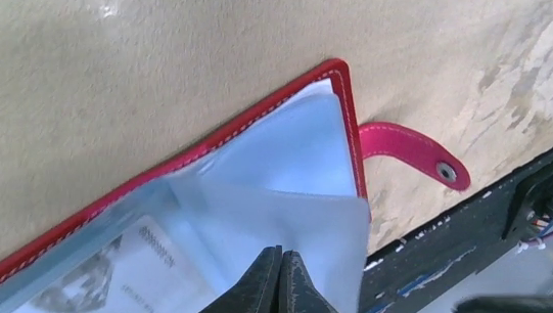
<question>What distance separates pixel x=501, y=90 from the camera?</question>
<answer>245 millimetres</answer>
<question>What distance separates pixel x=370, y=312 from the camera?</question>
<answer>308 millimetres</answer>
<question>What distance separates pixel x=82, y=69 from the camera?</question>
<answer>115 millimetres</answer>
